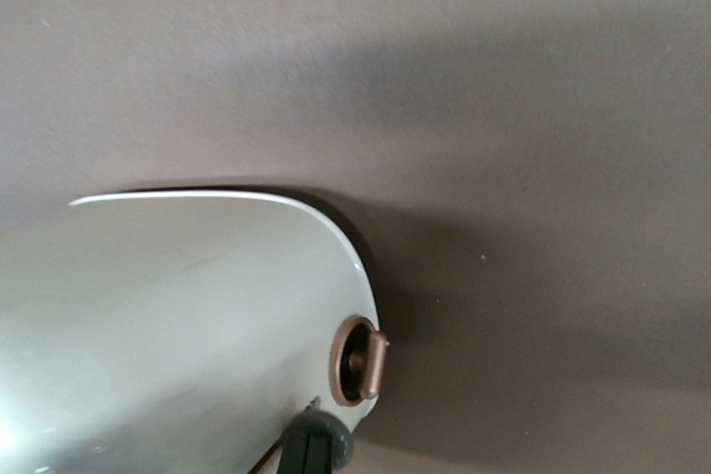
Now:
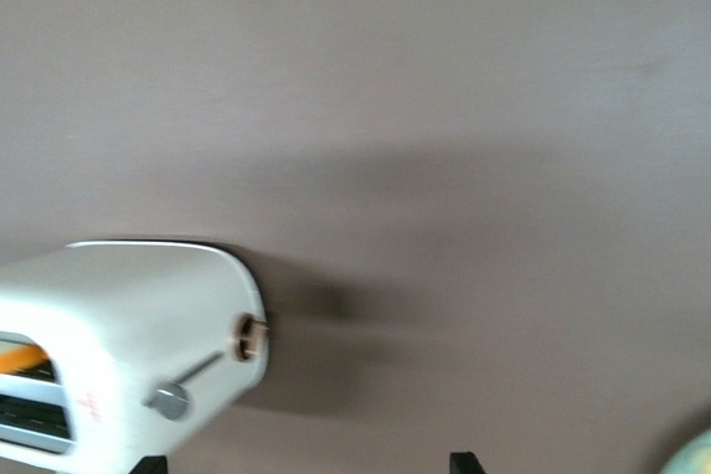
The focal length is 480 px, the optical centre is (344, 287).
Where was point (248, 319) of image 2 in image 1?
[359, 328]
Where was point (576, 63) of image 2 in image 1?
out of view
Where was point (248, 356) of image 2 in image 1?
[362, 397]
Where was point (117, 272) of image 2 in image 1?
[110, 261]
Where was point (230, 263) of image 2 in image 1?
[319, 224]
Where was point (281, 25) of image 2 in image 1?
out of view
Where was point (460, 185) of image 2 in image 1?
out of view
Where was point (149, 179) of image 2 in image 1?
[170, 83]
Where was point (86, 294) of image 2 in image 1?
[30, 327]
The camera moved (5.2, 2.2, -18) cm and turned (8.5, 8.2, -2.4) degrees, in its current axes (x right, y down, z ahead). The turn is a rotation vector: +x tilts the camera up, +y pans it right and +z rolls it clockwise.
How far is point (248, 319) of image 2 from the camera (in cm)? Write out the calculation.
In image 1: (359, 328)
Lens distortion: small
Without the rotation = (359, 328) rotated by (-8.5, -8.2, 2.4) degrees = (286, 401)
Parallax in y = 401 - 319 = 82 px
Pixels from centre = 401 - 287 = 114 px
Depth = (focal length * move down - pixels from centre * move ahead) / parallax = (480 * 2.2 - 114 * (-18)) / 82 = (1056 - (-2052)) / 82 = 3108 / 82 = 37.9 cm
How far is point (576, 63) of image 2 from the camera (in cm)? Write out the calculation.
In image 1: out of view, so can't triangulate
Depth by eye: about 28.8 cm
